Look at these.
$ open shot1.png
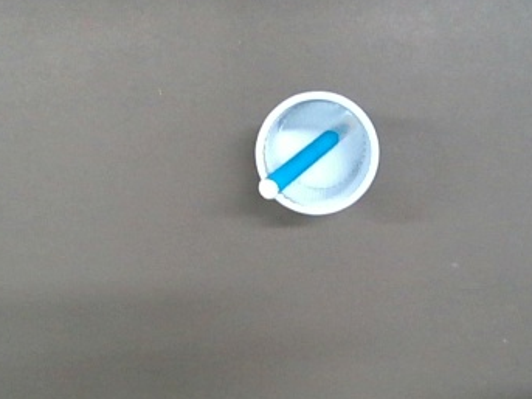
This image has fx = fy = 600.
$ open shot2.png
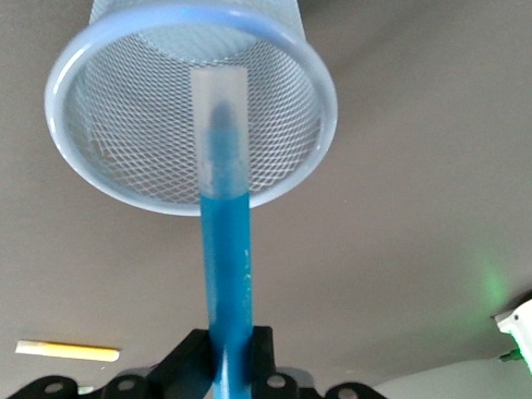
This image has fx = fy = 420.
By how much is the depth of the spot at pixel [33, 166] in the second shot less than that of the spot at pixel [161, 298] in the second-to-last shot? 30.0 cm
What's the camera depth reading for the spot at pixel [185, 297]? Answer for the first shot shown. Around 57.4 cm
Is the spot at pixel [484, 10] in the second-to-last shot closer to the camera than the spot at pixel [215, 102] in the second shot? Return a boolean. False
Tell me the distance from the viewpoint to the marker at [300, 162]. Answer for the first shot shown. Around 45.9 cm
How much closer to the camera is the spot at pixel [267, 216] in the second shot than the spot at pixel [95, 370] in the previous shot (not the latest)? 24.5 cm
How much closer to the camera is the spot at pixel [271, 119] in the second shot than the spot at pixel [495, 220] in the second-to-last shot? 35.9 cm
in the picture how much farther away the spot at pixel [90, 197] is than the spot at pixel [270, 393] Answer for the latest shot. Around 19.8 cm
